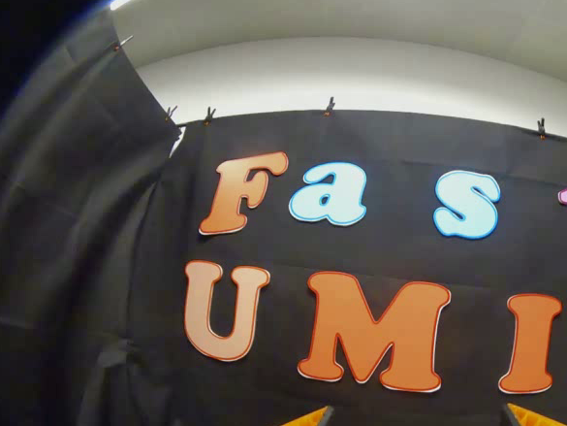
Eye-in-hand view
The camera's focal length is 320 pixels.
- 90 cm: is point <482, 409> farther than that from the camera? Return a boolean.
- False
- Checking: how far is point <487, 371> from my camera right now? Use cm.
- About 53.2 cm.
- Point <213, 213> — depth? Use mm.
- About 1085 mm.
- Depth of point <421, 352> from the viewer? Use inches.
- About 24.2 in.
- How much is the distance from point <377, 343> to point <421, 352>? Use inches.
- About 4.3 in.
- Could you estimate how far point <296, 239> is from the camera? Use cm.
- About 90.3 cm.
